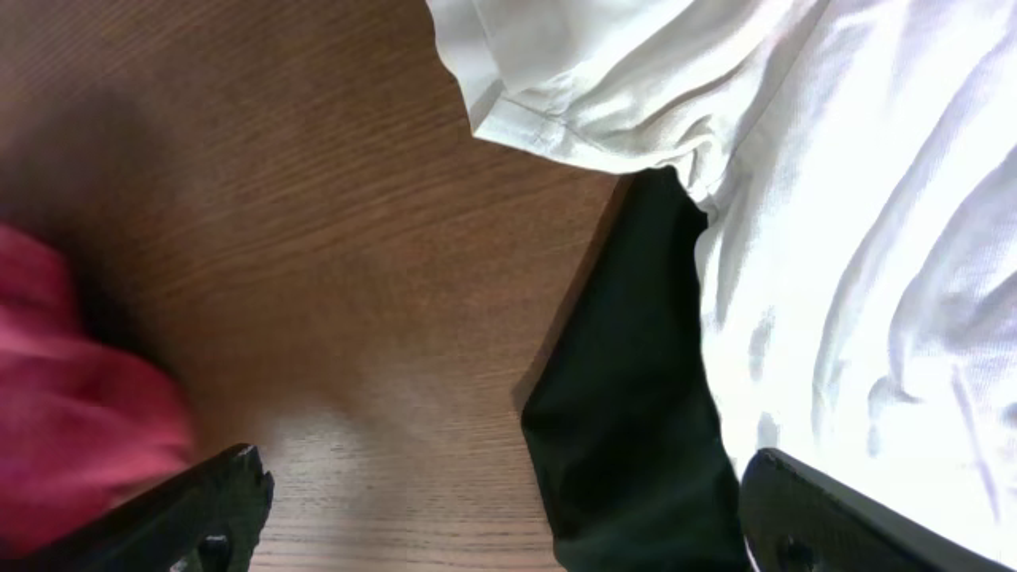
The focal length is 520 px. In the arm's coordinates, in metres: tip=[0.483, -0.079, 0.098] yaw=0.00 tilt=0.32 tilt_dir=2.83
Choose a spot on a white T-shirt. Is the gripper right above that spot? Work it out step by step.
White T-shirt: pixel (823, 110)
Where the gripper would land: (590, 297)
Gap right in the image ~ 0.058 m
Gap up in the image ~ 0.064 m
Image right, in the arm's axes = (cos(yaw), sin(yaw)) = (cos(0.00), sin(0.00)) = (1.000, 0.000)
Image up, in the arm's axes = (-sin(yaw), cos(yaw)) = (0.000, 1.000)
Move = gap right * image right + gap up * image up = 0.058 * (1.000, 0.000) + 0.064 * (0.000, 1.000) = (0.058, 0.064) m
New position = tip + move = (0.483, -0.079) + (0.058, 0.064) = (0.541, -0.015) m
Distance to move = sqrt(0.058**2 + 0.064**2) = 0.086 m
Lined up (within 0.02 m)? 0.086 >= 0.02, so no
